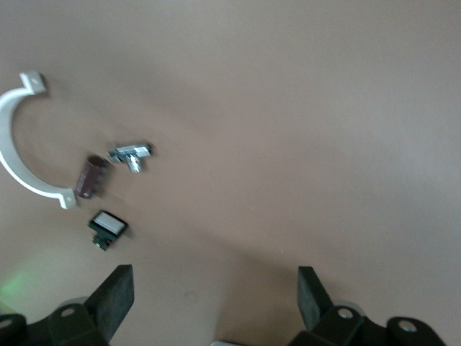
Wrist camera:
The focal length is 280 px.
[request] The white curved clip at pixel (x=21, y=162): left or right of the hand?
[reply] Left, judging by the image.
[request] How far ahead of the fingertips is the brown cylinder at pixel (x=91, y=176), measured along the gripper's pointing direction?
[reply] The brown cylinder at pixel (x=91, y=176): 24.4 centimetres.
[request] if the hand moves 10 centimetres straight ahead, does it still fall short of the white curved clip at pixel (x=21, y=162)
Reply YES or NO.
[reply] YES
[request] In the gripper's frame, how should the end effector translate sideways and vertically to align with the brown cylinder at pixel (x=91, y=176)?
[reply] It's 19.6 centimetres to the left and 4.0 centimetres up in the gripper's frame.
